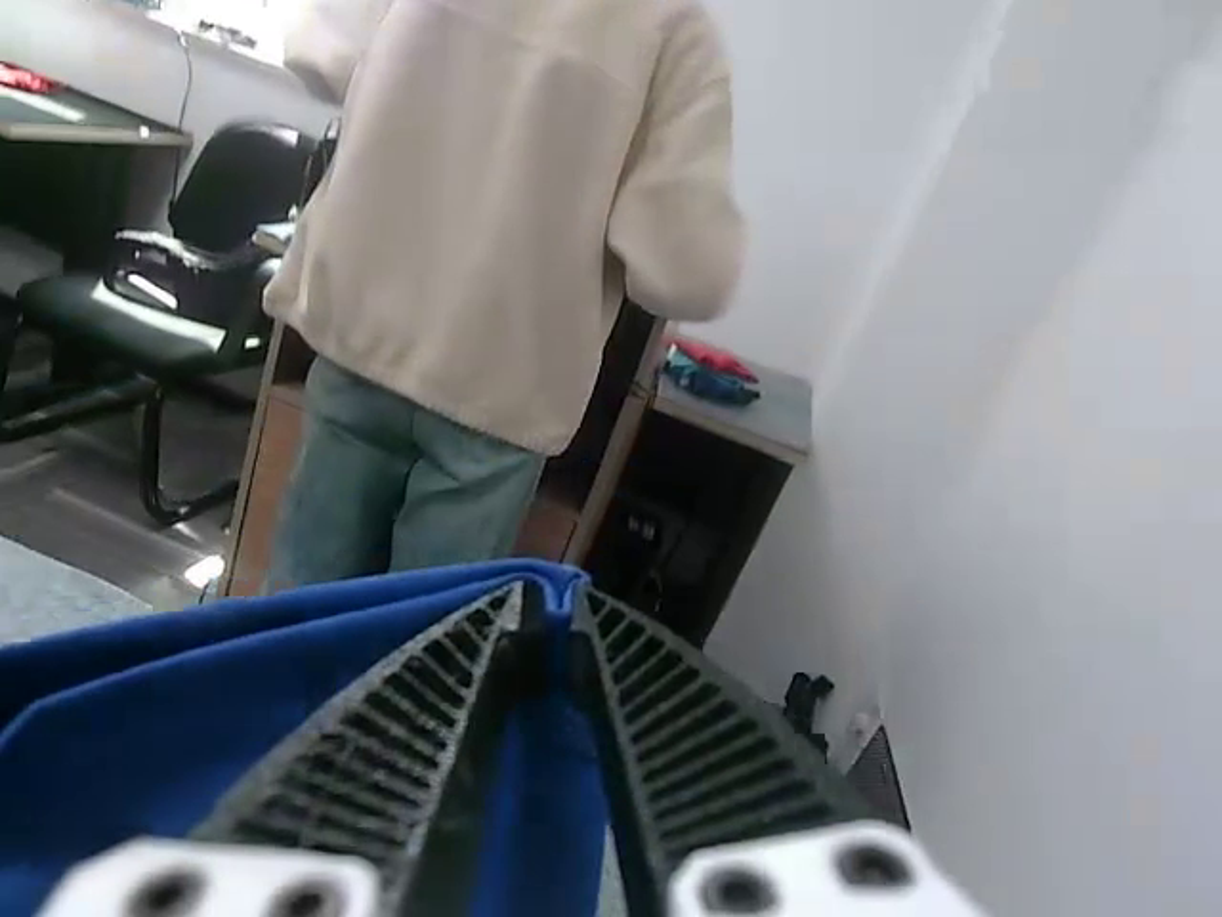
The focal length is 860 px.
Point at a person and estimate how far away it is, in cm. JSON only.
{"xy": [499, 230], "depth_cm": 97.7}
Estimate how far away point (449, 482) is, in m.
1.117
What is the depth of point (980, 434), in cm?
126.8
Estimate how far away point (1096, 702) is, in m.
0.859
